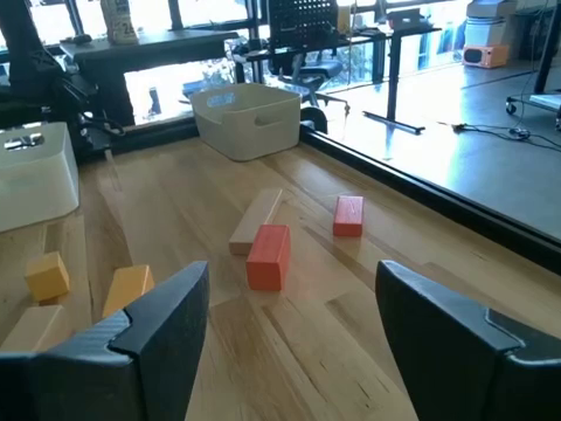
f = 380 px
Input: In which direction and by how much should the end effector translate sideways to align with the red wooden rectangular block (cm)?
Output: Left: 0.5 centimeters
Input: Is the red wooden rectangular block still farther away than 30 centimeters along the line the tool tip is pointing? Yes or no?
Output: No
